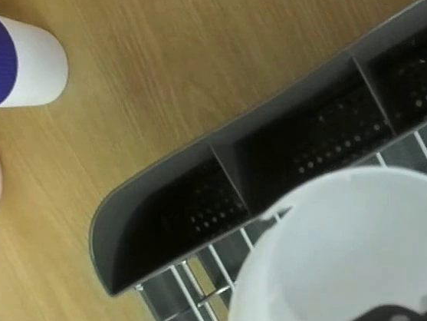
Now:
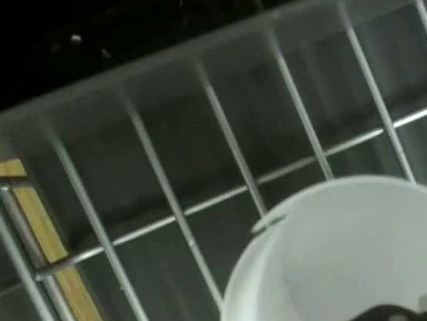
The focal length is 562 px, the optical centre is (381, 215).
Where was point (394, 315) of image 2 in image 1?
on the gripper
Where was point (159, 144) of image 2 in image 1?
[251, 231]
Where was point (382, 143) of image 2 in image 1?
hidden
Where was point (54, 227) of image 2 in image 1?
[208, 276]
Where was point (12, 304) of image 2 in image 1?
[187, 319]
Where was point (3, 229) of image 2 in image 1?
[182, 284]
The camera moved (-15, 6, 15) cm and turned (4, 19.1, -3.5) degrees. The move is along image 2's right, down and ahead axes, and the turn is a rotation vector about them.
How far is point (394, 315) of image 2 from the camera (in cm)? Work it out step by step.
In image 1: it moves with the camera, so can't triangulate
Estimated depth ≈ 12.1 cm
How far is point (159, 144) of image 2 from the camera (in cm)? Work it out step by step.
In image 1: (251, 231)
Lens distortion: small
Without the rotation = (251, 231) rotated by (-4, -19.1, 3.5) degrees = (25, 261)
Disparity in x = 25 - 159 = -134 px
Pixels from centre = 25 - 381 = -356 px
Depth = (focal length × move right - pixels from centre × move ahead) / disparity = (562 × (-15) - (-356) × 15) / (-134) = (-8430 - (-5340)) / (-134) = -3090 / (-134) = 23.1 cm
